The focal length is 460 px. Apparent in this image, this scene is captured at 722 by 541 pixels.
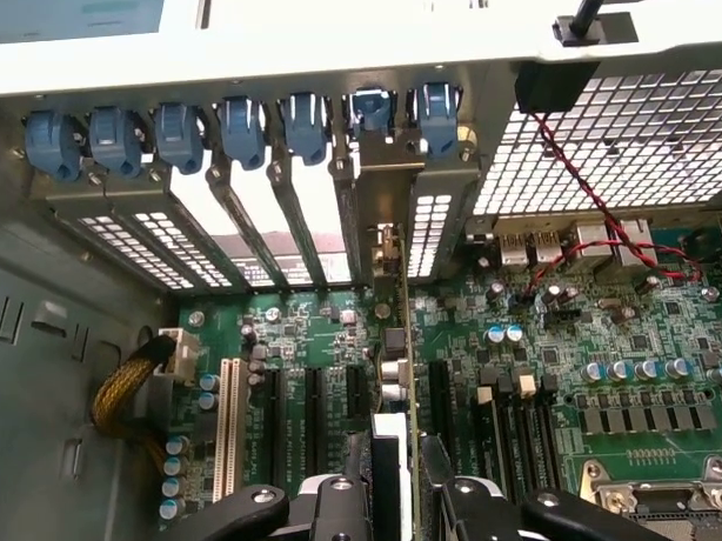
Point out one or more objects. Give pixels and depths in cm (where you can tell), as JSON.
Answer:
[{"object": "green motherboard", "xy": [640, 338], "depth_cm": 23.3}, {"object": "blue plastic clips", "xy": [240, 127], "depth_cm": 14.0}, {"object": "gpu", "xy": [392, 386]}]

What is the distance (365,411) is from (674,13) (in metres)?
0.188

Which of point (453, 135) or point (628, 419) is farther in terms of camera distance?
point (628, 419)

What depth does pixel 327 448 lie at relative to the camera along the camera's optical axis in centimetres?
22.1

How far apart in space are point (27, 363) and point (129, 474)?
81mm

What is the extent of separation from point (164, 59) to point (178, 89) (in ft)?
0.062

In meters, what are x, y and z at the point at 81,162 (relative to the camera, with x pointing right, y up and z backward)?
(-0.093, 0.036, -0.151)

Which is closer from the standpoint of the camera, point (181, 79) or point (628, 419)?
point (181, 79)

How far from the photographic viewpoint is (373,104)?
143mm

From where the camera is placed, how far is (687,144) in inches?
6.92

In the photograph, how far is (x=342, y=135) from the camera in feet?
0.498

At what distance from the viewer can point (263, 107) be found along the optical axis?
14.5 centimetres

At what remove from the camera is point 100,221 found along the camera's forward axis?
167 millimetres

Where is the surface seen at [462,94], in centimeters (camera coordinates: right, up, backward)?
(3.1, 5.4, -14.3)

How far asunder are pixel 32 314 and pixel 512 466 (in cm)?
20.4

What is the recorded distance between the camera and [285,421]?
22.7 cm

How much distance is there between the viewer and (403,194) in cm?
16.2

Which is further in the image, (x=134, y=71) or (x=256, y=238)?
(x=256, y=238)
